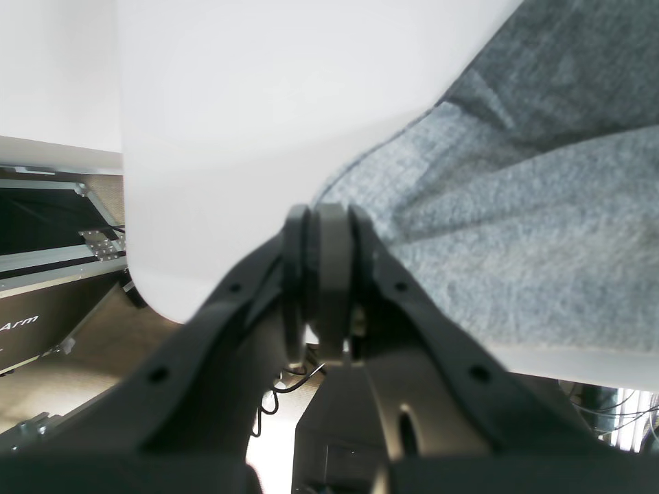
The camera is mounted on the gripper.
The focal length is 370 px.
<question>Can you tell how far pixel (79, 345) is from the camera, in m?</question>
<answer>The camera is separated from pixel (79, 345) by 1.422 m.</answer>
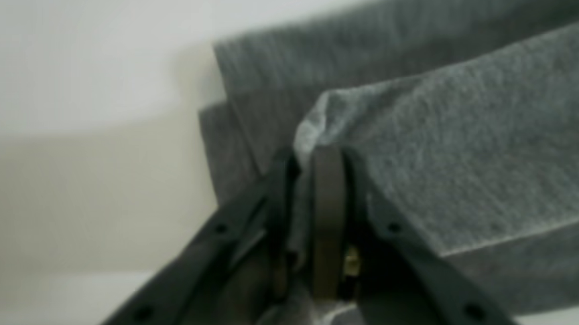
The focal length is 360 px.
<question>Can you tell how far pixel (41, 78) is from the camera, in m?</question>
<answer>The camera is separated from pixel (41, 78) by 0.149 m.</answer>
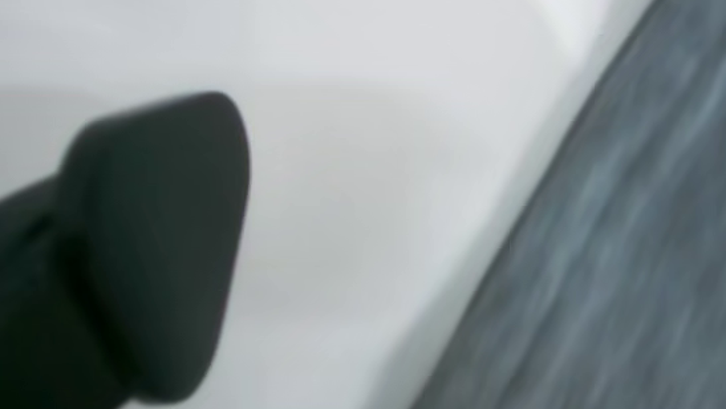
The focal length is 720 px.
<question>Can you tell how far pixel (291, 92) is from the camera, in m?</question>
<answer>The camera is separated from pixel (291, 92) by 0.141 m.</answer>
